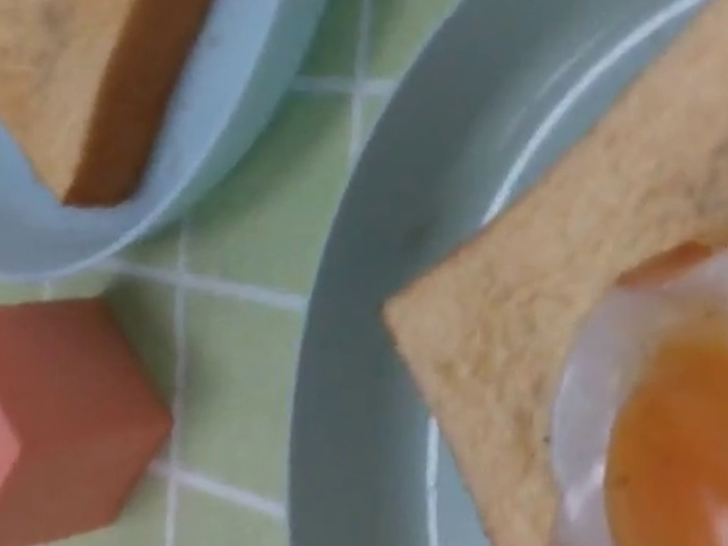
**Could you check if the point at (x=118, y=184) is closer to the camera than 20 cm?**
nope

